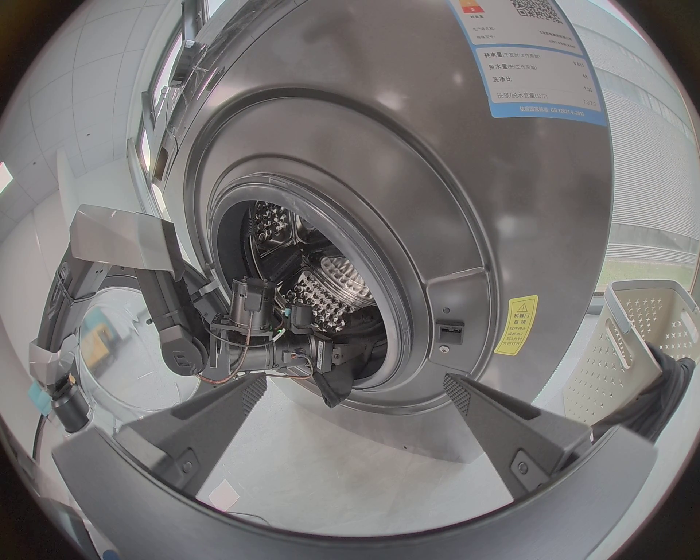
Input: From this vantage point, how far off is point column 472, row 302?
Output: Roughly 11.4 cm
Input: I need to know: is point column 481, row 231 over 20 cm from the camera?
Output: No
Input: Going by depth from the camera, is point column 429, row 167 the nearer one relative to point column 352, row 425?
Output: Yes
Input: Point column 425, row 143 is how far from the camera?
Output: Roughly 7.8 cm
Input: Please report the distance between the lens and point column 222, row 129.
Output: Roughly 12.9 cm
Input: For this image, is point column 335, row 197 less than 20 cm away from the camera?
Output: Yes
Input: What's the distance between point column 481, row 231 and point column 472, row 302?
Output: Roughly 5.0 cm
